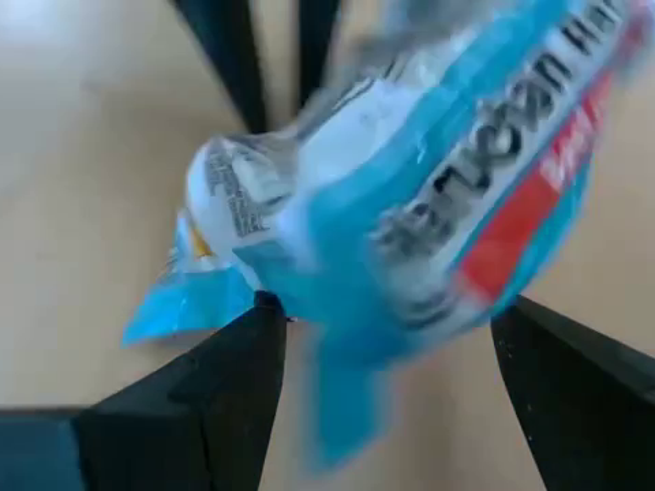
Operator: how much farther is the surface at column 176, row 83 compared to the light blue packet located at column 452, row 191
In mm, please. A rough figure will do.
Robot: The surface at column 176, row 83 sits deeper in the scene than the light blue packet located at column 452, row 191, by 91 mm.
Operator: Can you tell how far the surface at column 579, row 298 is from the camera in mm? A rough figure will do.
Robot: In camera coordinates, the surface at column 579, row 298 has a depth of 147 mm.
Operator: What is the depth value of the surface at column 617, row 336 in mm? A rough figure will do.
Robot: In camera coordinates, the surface at column 617, row 336 has a depth of 142 mm.
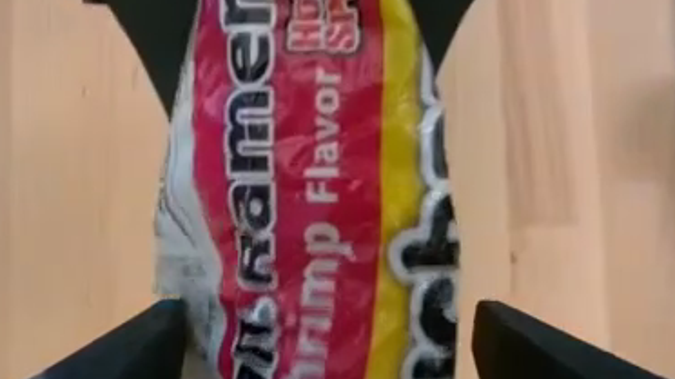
Operator: how much farther is the surface at column 28, row 144 compared to the chili-shrimp packet located at column 313, row 214
In mm, please. A rough figure will do.
Robot: The surface at column 28, row 144 sits deeper in the scene than the chili-shrimp packet located at column 313, row 214, by 173 mm.
Operator: Can you tell how far the surface at column 149, row 341 is from the camera in mm? A rough figure will do.
Robot: In camera coordinates, the surface at column 149, row 341 has a depth of 83 mm.
Operator: What is the depth value of the surface at column 9, row 126 in mm? A rough figure will do.
Robot: In camera coordinates, the surface at column 9, row 126 has a depth of 264 mm.
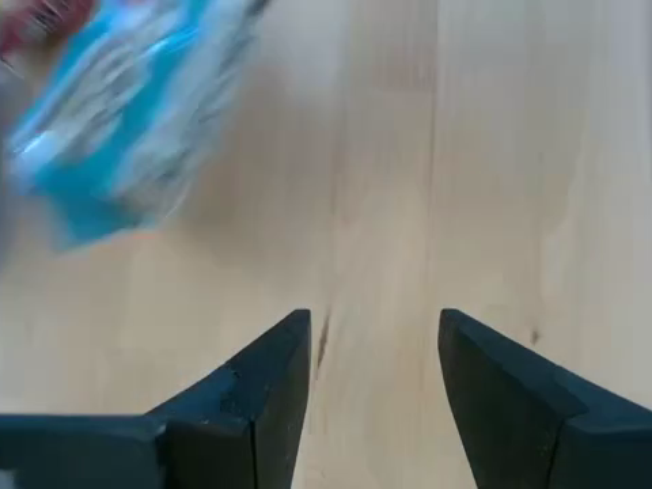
Operator: how much farther is the surface at column 281, row 113 compared to the surface at column 466, row 410
In mm, please. A rough figure will do.
Robot: The surface at column 281, row 113 sits deeper in the scene than the surface at column 466, row 410, by 135 mm.
Operator: Can you tell how far the surface at column 527, row 147 is from the camera in mm? A rough figure will do.
Robot: In camera coordinates, the surface at column 527, row 147 has a depth of 199 mm.
Operator: What is the depth value of the surface at column 357, row 349 in mm? A rough figure will do.
Robot: In camera coordinates, the surface at column 357, row 349 has a depth of 191 mm.
